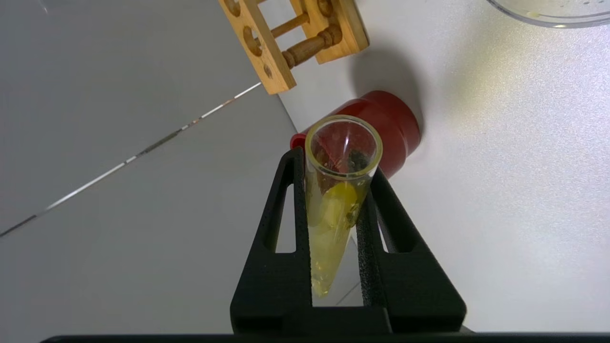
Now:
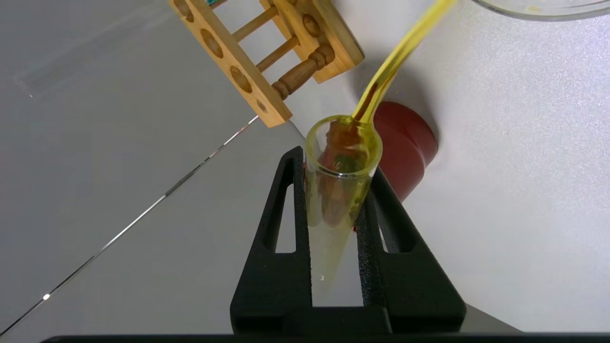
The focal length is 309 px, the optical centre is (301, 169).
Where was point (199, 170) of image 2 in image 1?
[183, 132]
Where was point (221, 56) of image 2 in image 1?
[237, 15]
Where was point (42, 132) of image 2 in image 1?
[21, 62]
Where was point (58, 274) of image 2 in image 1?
[18, 214]
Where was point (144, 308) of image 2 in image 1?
[105, 262]
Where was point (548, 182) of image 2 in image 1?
[511, 182]
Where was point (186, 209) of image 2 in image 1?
[164, 169]
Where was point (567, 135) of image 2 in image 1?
[534, 140]
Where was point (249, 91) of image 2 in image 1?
[258, 55]
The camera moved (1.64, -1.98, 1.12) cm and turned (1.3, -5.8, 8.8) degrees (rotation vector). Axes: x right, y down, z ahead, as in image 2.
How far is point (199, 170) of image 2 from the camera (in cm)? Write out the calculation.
In image 1: (183, 132)
Lens distortion: small
Corrected for the turn = (183, 132) rotated by (-1.3, 5.8, -8.8) degrees = (214, 156)
Disparity in x = 214 - 199 = 15 px
Pixels from centre = 214 - 301 = -87 px
Depth = (focal length * move right - pixels from centre * move ahead) / disparity = (309 * 1.64 - (-87) * 1.12) / 15 = (506.76 - (-97.44)) / 15 = 604.2 / 15 = 40.3 cm
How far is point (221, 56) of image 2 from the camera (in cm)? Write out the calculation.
In image 1: (237, 15)
Lens distortion: small
Corrected for the turn = (237, 15) rotated by (-1.3, 5.8, -8.8) degrees = (248, 35)
Disparity in x = 248 - 221 = 27 px
Pixels from centre = 248 - 301 = -53 px
Depth = (focal length * move right - pixels from centre * move ahead) / disparity = (309 * 1.64 - (-53) * 1.12) / 27 = (506.76 - (-59.36)) / 27 = 566.12 / 27 = 21.0 cm
